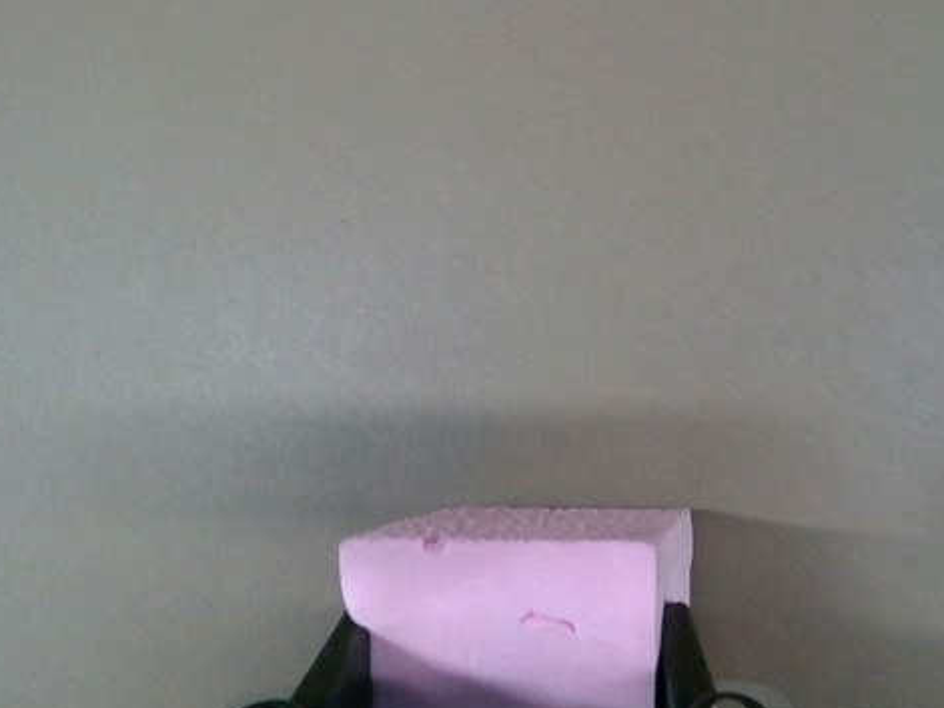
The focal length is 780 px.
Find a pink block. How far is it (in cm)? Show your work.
Position in the image: (510, 620)
Edges: (373, 669), (654, 669)
Span in the image = 654 - 373 = 281 px
Physical span ≈ 5.2 cm
Distance from the camera = focal length × physical span / span in the image = 780 × 5.2 / 281 = 14.4 cm
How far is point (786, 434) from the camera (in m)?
0.182
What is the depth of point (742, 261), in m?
0.187
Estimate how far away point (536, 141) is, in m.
0.202
